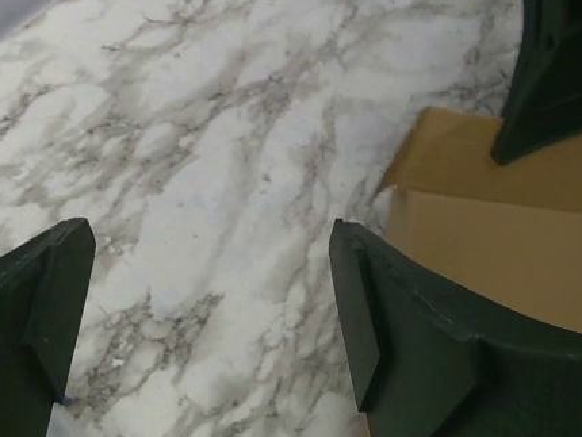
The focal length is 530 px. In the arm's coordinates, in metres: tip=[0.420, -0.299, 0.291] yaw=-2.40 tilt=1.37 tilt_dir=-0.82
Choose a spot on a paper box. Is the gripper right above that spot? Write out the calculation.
Paper box: pixel (552, 234)
Going straight down, the gripper lands at: (236, 366)
Gap right in the picture ≈ 0.215 m
Gap up in the picture ≈ 0.073 m
Picture right, in the arm's axes = (cos(yaw), sin(yaw)) = (cos(-2.40), sin(-2.40)) = (-0.737, -0.675)
Picture up, in the arm's axes = (-sin(yaw), cos(yaw)) = (0.675, -0.737)
Move = gap right · picture right + gap up · picture up = 0.215 · (-0.737, -0.675) + 0.073 · (0.675, -0.737) = (-0.109, -0.199) m
New position = tip + move = (0.420, -0.299) + (-0.109, -0.199) = (0.311, -0.498) m
Distance to move = √((-0.109)² + (-0.199)²) = 0.227 m
Lined up (within 0.02 m)? 0.227 ≥ 0.02, so no
